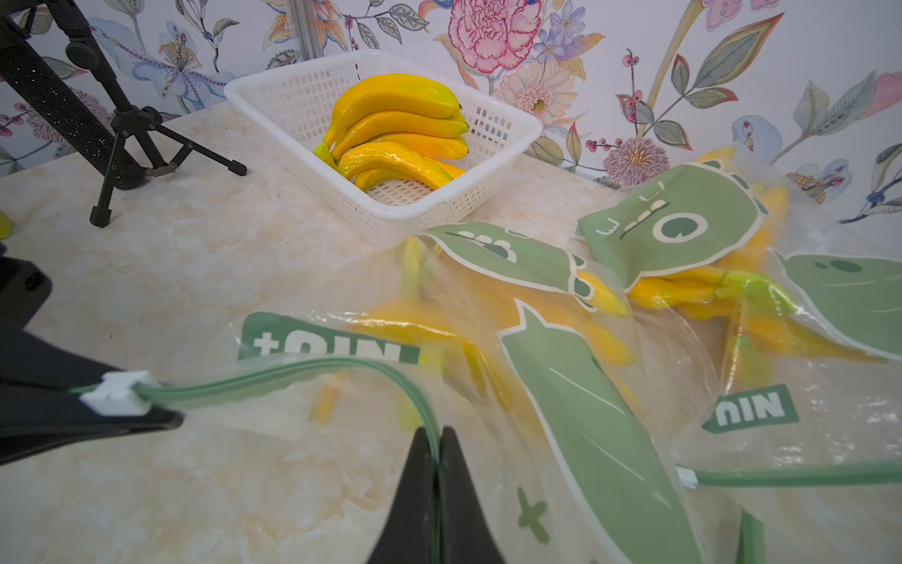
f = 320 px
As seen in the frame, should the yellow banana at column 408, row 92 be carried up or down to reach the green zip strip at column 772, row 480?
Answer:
down
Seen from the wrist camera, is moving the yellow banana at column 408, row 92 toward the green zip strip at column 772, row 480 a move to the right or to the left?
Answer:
right
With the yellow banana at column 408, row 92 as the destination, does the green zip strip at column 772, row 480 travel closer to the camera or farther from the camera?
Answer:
farther
